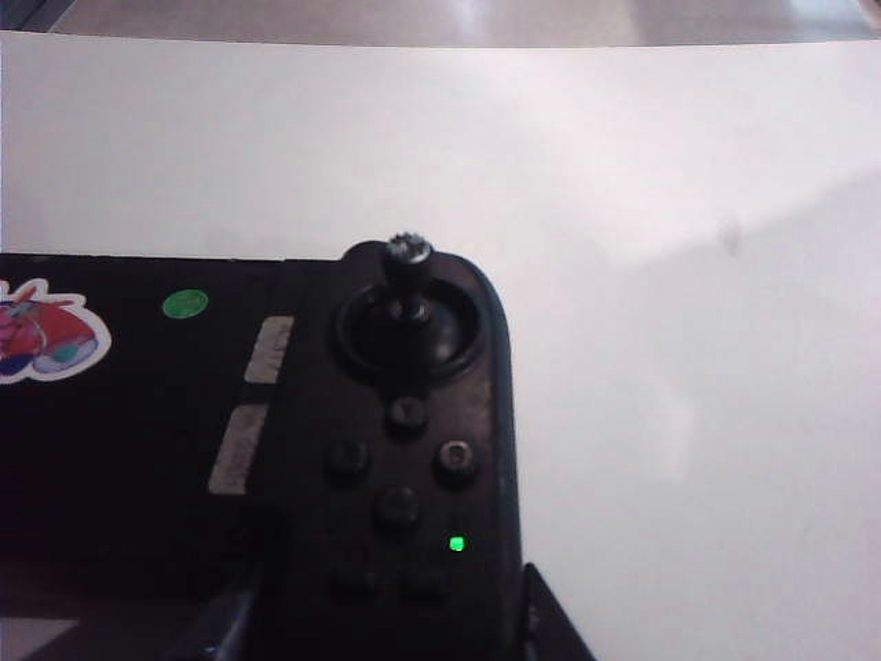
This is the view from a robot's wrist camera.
<question>If we only count the gripper's forward direction, how far is the cartoon sticker from the fingertips (mm)? A rough figure will do. Digits only.</question>
<answer>55</answer>
<question>Give the two-axis move, ignoring depth, that centers the gripper on the cartoon sticker. (Unit: mm) A rough figure will do. Digits only. Use signs: + is left and down.</question>
<answer>[+80, -7]</answer>
